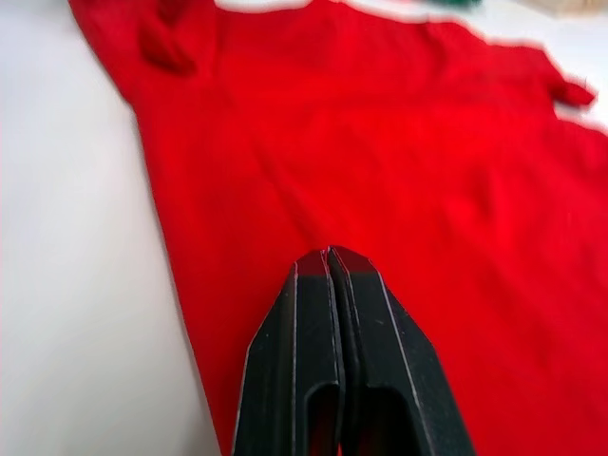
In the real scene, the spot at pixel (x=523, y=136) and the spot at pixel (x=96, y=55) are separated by 27 centimetres, point to point.
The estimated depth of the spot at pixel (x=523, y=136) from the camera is 23 centimetres.
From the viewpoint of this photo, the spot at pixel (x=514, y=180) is 19 centimetres away.
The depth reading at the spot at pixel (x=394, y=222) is 15 centimetres.
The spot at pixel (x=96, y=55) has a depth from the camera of 22 centimetres.
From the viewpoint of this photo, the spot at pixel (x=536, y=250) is 16 centimetres away.
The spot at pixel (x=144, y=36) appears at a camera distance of 22 centimetres.
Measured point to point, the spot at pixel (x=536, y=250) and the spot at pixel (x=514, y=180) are 5 centimetres apart.
